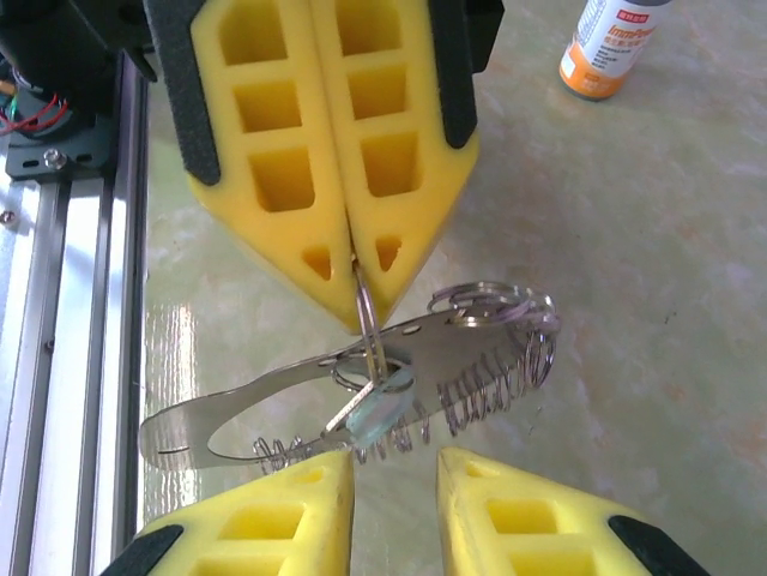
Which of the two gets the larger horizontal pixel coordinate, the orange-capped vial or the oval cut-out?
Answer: the orange-capped vial
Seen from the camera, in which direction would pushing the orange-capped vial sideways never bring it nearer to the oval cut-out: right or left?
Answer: right
